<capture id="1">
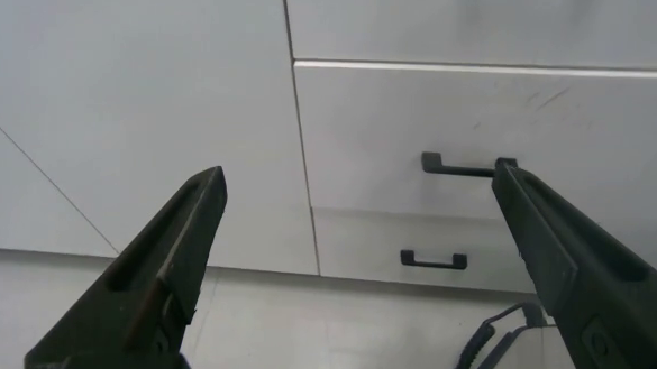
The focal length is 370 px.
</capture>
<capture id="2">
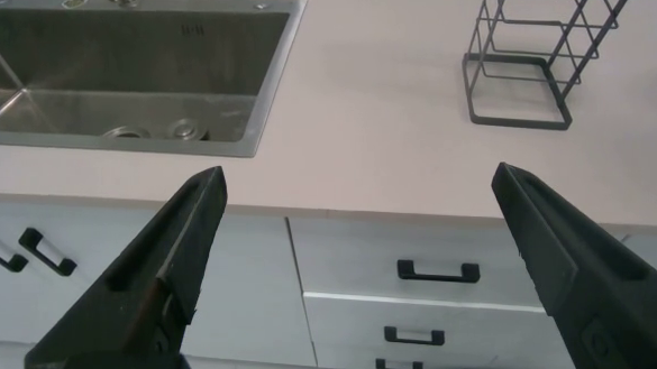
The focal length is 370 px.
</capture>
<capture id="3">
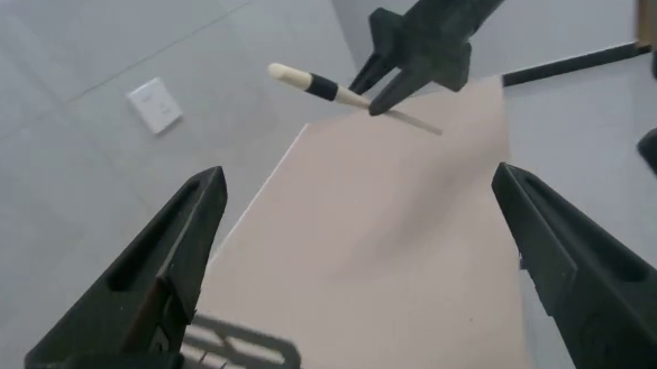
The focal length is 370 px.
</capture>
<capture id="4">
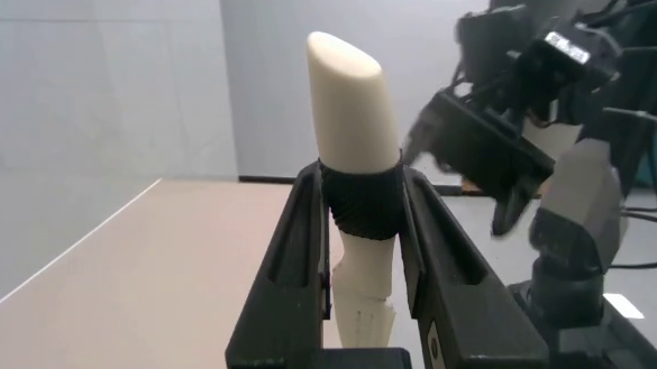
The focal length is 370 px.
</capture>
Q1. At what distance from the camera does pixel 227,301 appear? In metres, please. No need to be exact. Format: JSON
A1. {"estimate_m": 0.55}

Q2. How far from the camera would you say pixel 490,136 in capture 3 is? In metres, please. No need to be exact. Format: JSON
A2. {"estimate_m": 0.73}

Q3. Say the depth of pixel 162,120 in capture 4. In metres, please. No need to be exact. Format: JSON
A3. {"estimate_m": 0.98}

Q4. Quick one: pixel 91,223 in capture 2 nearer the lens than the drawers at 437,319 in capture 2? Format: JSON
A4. {"estimate": true}

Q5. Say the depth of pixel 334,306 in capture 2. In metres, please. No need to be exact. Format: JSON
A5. {"estimate_m": 0.57}

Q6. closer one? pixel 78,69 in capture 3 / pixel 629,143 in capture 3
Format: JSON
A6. {"estimate": "pixel 78,69 in capture 3"}

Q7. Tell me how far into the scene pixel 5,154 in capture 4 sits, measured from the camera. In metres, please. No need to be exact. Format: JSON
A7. {"estimate_m": 0.55}

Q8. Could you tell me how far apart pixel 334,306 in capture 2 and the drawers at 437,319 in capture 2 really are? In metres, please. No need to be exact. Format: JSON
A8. {"estimate_m": 0.17}

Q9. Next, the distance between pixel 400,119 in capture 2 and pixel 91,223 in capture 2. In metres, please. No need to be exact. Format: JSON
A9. {"estimate_m": 0.37}

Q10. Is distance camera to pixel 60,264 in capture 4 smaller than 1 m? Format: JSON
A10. {"estimate": true}

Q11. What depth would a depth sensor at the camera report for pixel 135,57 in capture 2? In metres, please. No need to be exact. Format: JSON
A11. {"estimate_m": 0.74}

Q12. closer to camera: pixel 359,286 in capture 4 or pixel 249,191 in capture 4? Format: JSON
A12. {"estimate": "pixel 359,286 in capture 4"}

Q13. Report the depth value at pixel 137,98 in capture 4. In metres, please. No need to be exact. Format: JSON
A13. {"estimate_m": 0.87}

